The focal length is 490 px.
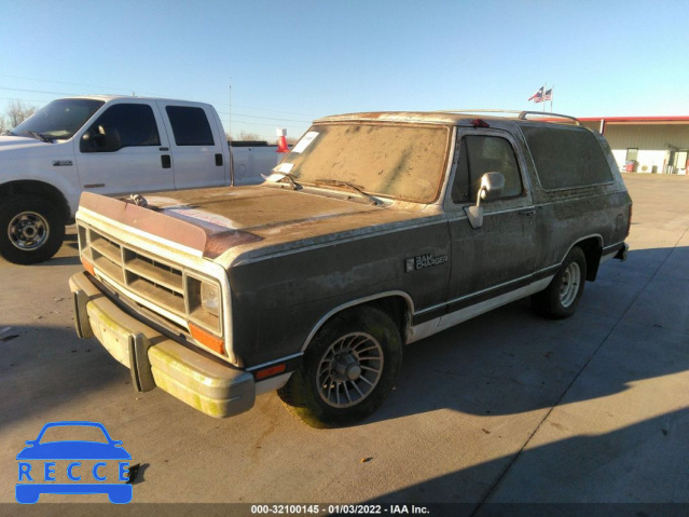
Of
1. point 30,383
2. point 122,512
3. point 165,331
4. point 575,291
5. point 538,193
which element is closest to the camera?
point 122,512

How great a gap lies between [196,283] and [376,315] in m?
1.09

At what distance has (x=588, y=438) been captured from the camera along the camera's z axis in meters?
3.07

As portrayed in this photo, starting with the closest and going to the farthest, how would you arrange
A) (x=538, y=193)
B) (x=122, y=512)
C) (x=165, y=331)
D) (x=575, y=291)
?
(x=122, y=512) < (x=165, y=331) < (x=538, y=193) < (x=575, y=291)

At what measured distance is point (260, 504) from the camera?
2.47 metres

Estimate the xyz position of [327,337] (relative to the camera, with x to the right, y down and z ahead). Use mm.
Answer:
(-98, 445, 2769)

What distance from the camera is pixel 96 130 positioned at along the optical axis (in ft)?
20.7

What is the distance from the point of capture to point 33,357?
12.5ft

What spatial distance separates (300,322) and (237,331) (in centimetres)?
35

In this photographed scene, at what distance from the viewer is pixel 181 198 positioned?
3737 mm

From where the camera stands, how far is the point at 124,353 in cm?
271

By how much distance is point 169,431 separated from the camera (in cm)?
300

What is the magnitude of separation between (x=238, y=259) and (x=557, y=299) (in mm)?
3642

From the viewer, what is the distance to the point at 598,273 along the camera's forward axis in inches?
273

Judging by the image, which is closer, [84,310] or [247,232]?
[247,232]

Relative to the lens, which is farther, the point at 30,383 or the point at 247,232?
the point at 30,383

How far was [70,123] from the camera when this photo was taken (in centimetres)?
640

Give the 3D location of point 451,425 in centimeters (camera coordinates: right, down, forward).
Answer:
(69, 108, 316)

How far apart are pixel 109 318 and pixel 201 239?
3.10 ft

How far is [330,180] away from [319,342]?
1.59 metres

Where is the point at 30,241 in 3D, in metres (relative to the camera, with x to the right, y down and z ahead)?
(-4.05, -0.22, 6.31)

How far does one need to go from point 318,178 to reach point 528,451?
250 centimetres

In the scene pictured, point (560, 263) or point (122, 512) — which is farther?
point (560, 263)
